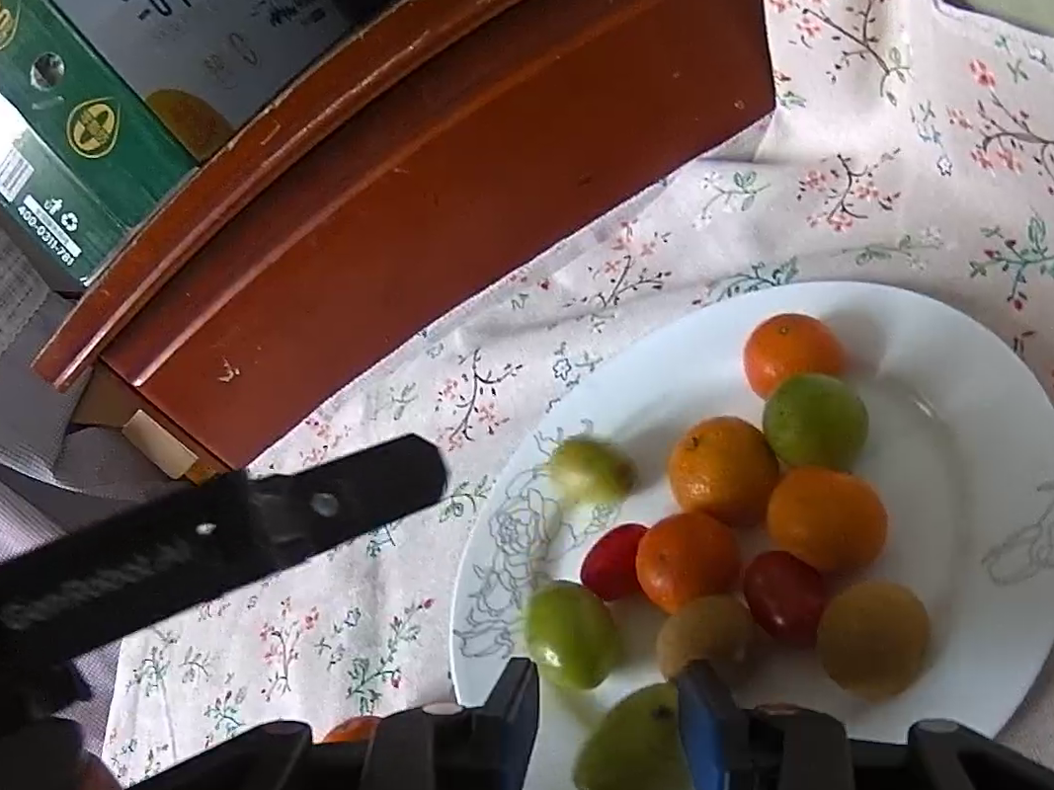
In reality, the green fruit is 33 mm wide.
The camera is separated from the green fruit by 255 mm.
The Euclidean distance from the brown wooden cabinet at (464, 137) to the white plate at (988, 453) measures 272 mm.
